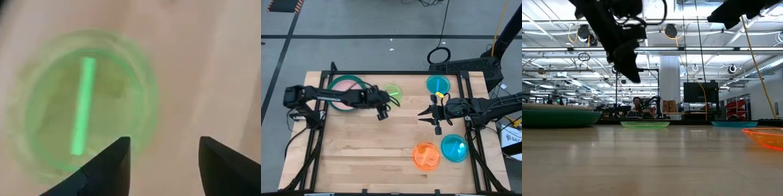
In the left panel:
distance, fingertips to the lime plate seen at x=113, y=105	147 mm.
